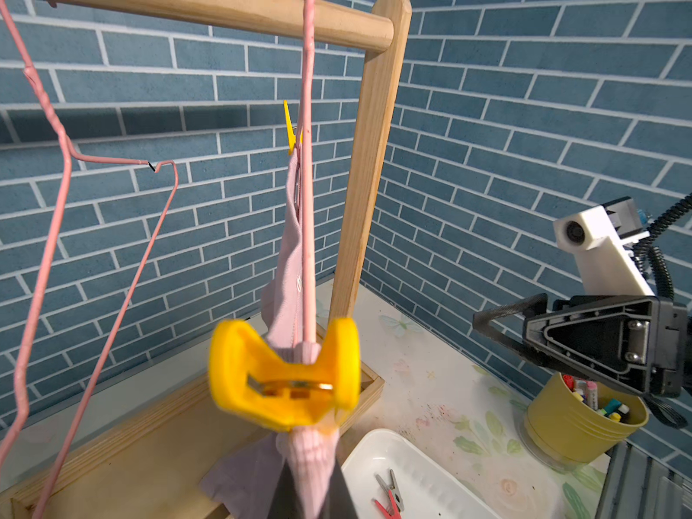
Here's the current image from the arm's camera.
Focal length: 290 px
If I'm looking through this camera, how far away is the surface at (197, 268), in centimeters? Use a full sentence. The estimated depth of the surface at (197, 268) from the camera is 59.5 cm.
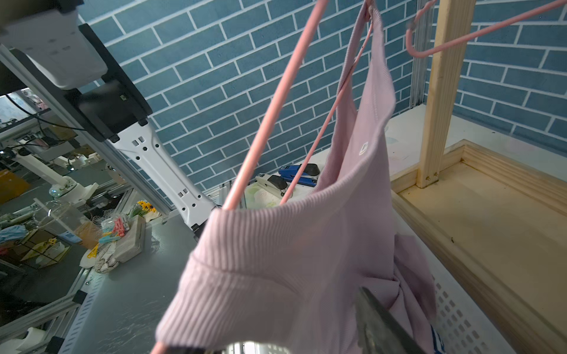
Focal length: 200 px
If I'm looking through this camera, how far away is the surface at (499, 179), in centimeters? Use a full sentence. The estimated depth of the surface at (499, 179) from the camera is 42.4 cm.
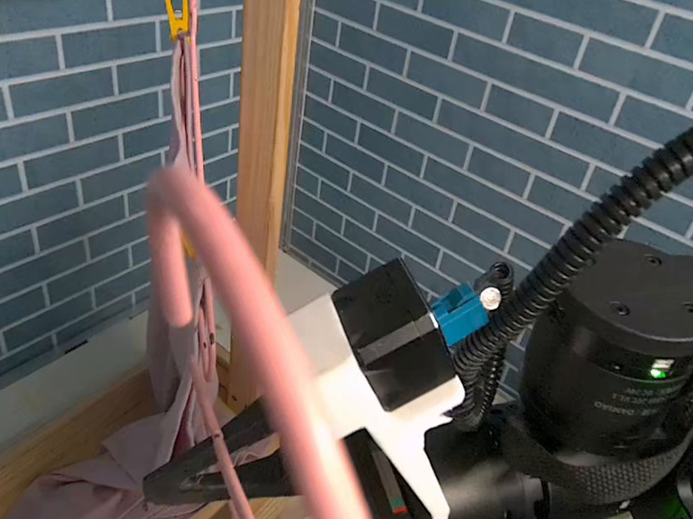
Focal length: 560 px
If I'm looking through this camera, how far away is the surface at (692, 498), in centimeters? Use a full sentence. The estimated depth of the surface at (692, 498) from the camera is 21.6 cm.
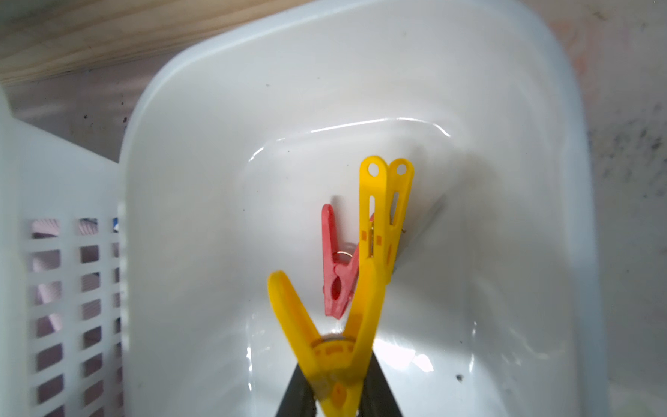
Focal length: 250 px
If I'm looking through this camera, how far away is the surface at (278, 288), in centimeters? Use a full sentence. The estimated depth of the surface at (278, 288) from the camera is 8.6 cm.
